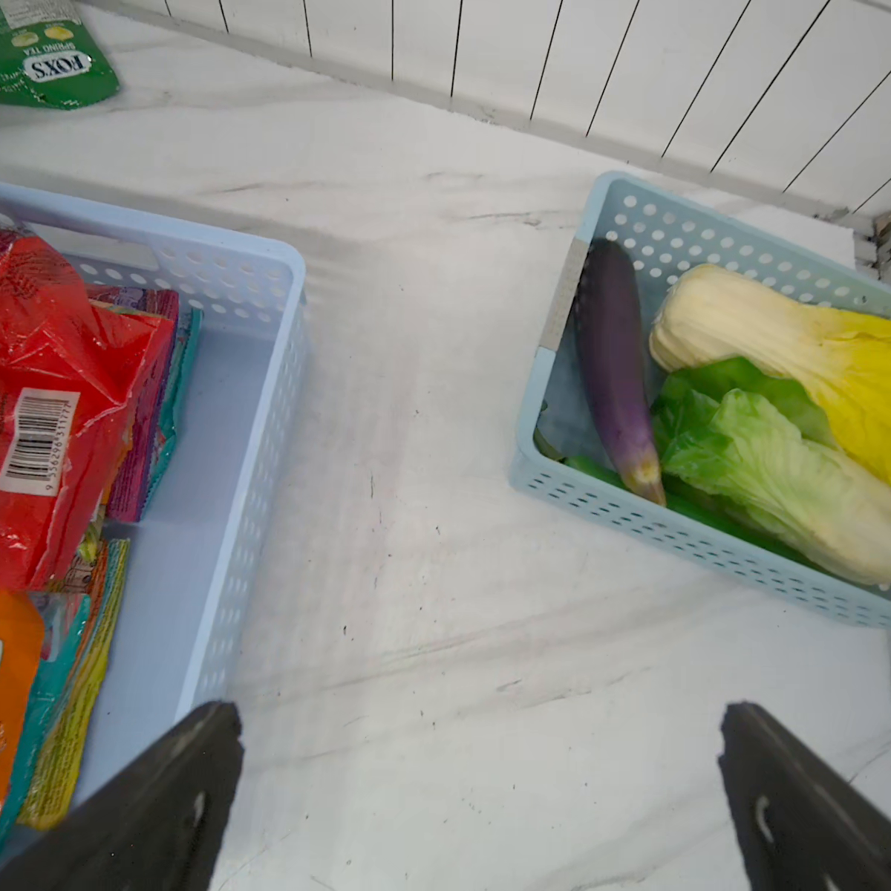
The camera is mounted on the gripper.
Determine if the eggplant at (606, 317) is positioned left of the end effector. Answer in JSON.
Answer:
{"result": false}
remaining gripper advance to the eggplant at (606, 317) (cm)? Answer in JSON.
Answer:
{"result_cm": 28.1}
